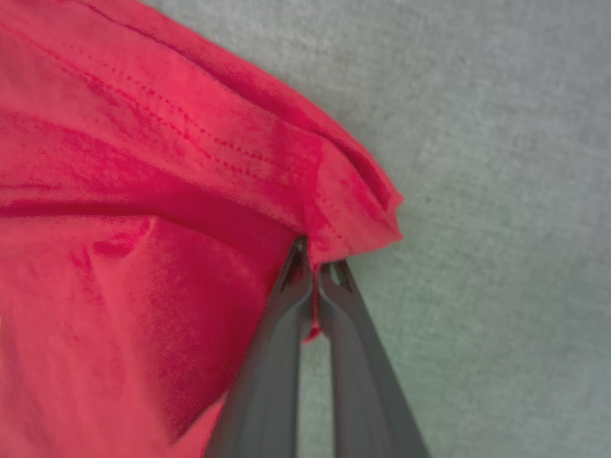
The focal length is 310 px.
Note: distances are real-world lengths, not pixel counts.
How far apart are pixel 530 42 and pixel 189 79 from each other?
88mm

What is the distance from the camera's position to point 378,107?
3.09 inches

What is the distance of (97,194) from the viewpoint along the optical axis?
0.294ft

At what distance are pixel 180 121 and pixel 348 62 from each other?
0.152 ft

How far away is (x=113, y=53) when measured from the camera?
0.078m

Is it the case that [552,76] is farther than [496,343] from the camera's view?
No

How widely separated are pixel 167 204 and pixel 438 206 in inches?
3.04

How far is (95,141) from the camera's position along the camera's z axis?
8.5 cm

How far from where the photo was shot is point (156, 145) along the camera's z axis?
0.279 ft

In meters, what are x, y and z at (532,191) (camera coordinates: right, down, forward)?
(0.064, -0.011, 0.086)

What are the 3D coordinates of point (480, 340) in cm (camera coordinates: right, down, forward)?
(5.6, 3.6, 9.8)

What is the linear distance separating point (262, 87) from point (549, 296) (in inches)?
4.17

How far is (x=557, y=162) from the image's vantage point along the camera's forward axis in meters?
0.084

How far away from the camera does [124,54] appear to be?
0.256ft

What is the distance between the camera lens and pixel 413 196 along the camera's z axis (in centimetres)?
8.5

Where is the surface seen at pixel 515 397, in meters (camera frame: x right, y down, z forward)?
(0.074, 0.059, 0.106)

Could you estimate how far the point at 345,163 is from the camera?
0.083m

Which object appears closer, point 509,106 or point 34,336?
point 509,106

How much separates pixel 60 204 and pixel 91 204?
0.41 inches

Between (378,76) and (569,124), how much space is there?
0.056 m
